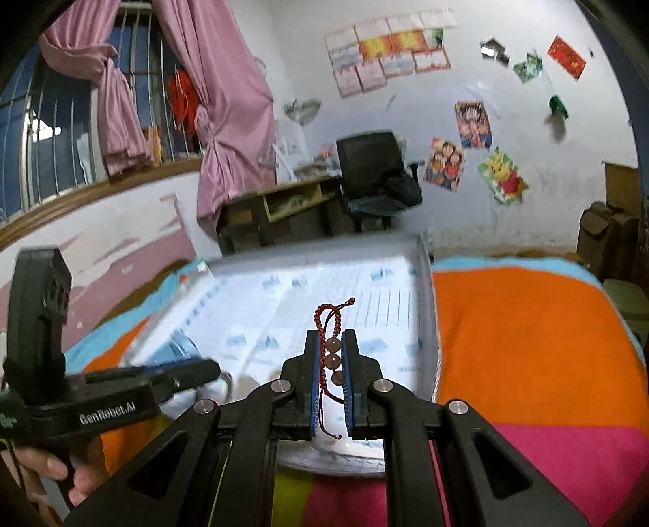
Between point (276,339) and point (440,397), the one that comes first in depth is point (440,397).
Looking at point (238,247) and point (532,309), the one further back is point (238,247).
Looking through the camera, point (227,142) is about 124.0 centimetres away.
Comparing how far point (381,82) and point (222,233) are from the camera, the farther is point (381,82).
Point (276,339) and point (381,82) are 203.9 centimetres apart.
